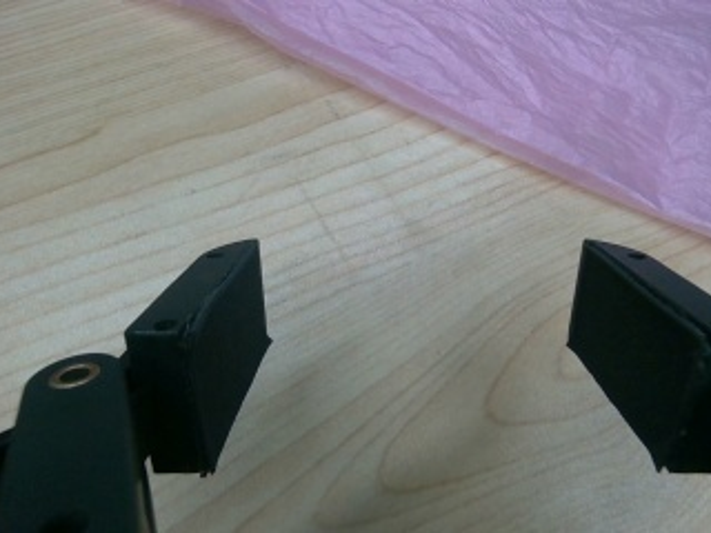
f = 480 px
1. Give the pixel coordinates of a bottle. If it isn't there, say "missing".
missing
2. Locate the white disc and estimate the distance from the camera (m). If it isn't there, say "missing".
missing
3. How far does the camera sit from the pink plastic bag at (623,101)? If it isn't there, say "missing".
roughly 0.163 m
